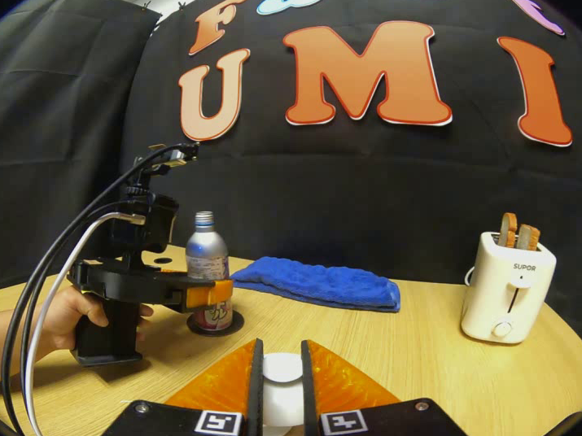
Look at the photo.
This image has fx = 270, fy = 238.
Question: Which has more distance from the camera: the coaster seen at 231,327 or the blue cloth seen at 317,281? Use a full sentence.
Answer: Of the blue cloth seen at 317,281 and the coaster seen at 231,327, the more distant from the viewpoint is the blue cloth.

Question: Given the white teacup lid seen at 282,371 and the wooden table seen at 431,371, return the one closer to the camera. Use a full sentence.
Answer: Weighing the white teacup lid seen at 282,371 against the wooden table seen at 431,371 for camera distance, the nearer is the white teacup lid.

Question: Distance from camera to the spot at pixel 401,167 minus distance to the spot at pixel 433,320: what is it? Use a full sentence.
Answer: From the viewpoint, the spot at pixel 401,167 is farther than the spot at pixel 433,320 by approximately 12.2cm.

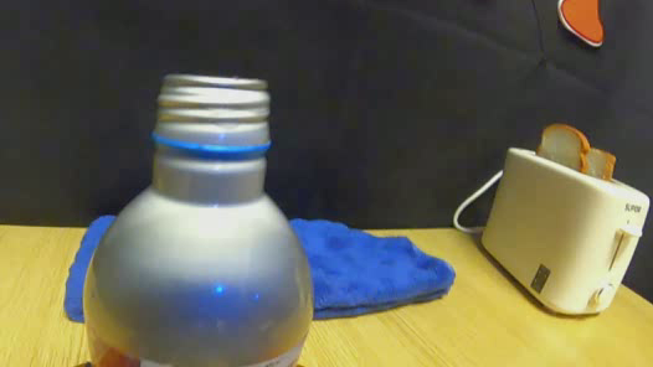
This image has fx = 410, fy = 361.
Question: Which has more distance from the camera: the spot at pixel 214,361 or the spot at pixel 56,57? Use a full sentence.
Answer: Of the spot at pixel 56,57 and the spot at pixel 214,361, the more distant from the viewpoint is the spot at pixel 56,57.

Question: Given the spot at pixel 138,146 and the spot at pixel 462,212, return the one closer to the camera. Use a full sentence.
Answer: Weighing the spot at pixel 138,146 against the spot at pixel 462,212 for camera distance, the nearer is the spot at pixel 138,146.

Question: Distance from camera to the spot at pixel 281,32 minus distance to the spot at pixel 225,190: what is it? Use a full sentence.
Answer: From the viewpoint, the spot at pixel 281,32 is farther than the spot at pixel 225,190 by approximately 27.0cm.

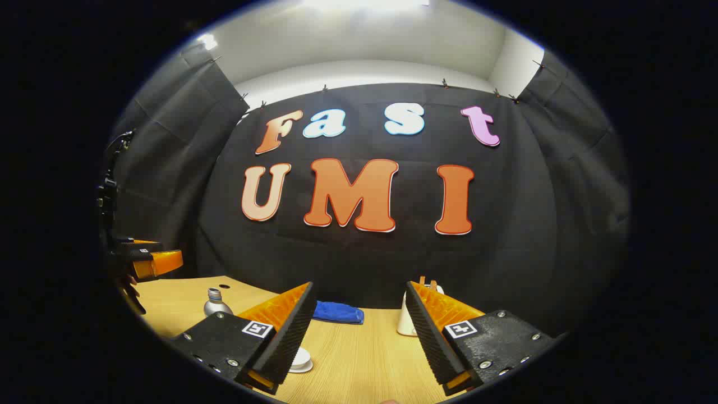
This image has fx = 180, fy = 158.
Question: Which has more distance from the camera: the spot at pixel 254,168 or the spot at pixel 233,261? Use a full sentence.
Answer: Of the spot at pixel 233,261 and the spot at pixel 254,168, the more distant from the viewpoint is the spot at pixel 254,168.

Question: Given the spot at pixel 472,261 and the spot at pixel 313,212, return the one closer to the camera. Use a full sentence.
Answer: Weighing the spot at pixel 472,261 against the spot at pixel 313,212 for camera distance, the nearer is the spot at pixel 472,261.

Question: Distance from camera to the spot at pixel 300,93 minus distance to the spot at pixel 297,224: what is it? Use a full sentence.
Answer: From the viewpoint, the spot at pixel 300,93 is farther than the spot at pixel 297,224 by approximately 41.8cm.

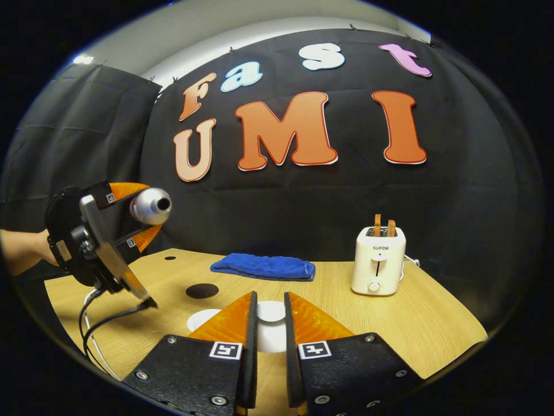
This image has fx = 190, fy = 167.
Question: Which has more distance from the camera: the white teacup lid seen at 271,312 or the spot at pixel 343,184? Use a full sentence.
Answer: Of the spot at pixel 343,184 and the white teacup lid seen at 271,312, the more distant from the viewpoint is the spot at pixel 343,184.

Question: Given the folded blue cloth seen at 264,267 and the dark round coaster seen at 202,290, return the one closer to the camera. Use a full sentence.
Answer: Weighing the folded blue cloth seen at 264,267 against the dark round coaster seen at 202,290 for camera distance, the nearer is the dark round coaster.

